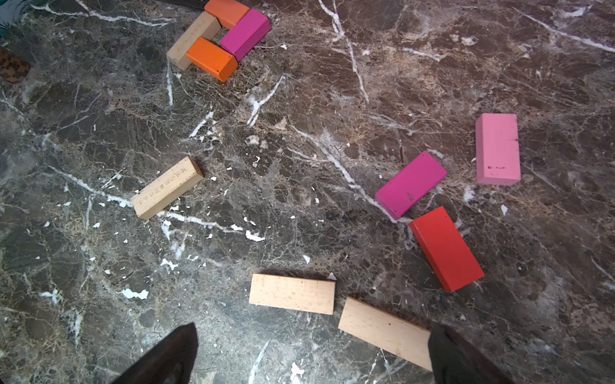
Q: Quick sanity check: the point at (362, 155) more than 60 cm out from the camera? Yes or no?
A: No.
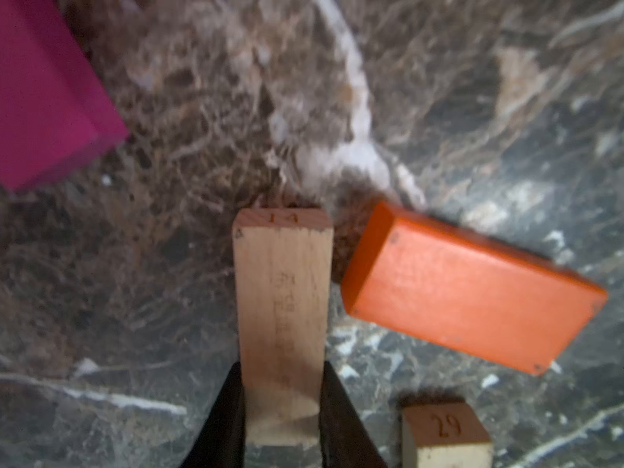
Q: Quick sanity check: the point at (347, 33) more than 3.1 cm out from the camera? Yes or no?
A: Yes.
